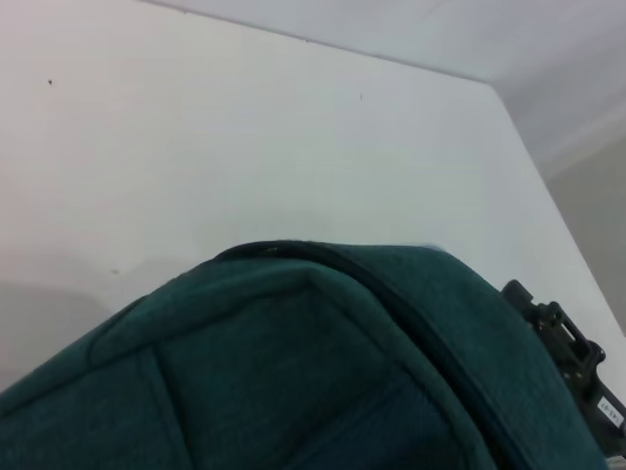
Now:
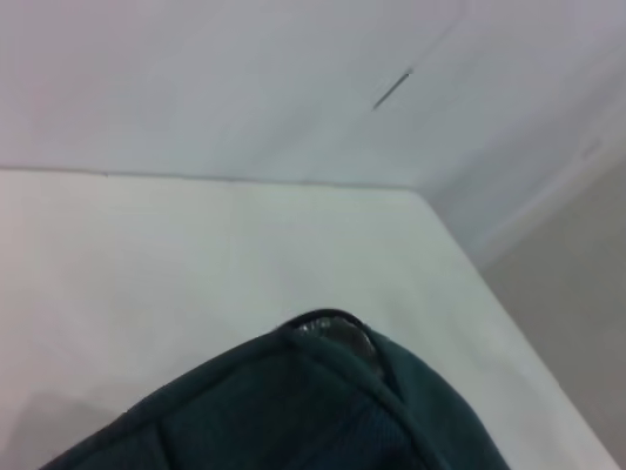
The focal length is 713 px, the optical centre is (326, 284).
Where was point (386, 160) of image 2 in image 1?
[469, 44]
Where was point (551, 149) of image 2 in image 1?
out of view
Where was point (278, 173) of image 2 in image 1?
[356, 40]
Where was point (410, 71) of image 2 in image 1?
out of view
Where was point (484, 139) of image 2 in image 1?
[574, 37]
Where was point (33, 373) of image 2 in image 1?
[102, 195]
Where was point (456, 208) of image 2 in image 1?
[528, 112]
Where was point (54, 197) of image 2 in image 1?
[133, 27]
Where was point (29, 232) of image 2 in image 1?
[107, 57]
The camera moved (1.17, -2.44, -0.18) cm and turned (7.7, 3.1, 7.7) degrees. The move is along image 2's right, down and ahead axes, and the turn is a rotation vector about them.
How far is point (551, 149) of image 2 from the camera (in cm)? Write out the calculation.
Same point in image 1: out of view, so can't triangulate
Depth ≈ 108.0 cm
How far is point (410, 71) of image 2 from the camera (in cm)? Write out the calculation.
Same point in image 1: out of view, so can't triangulate
Depth ≈ 60.3 cm
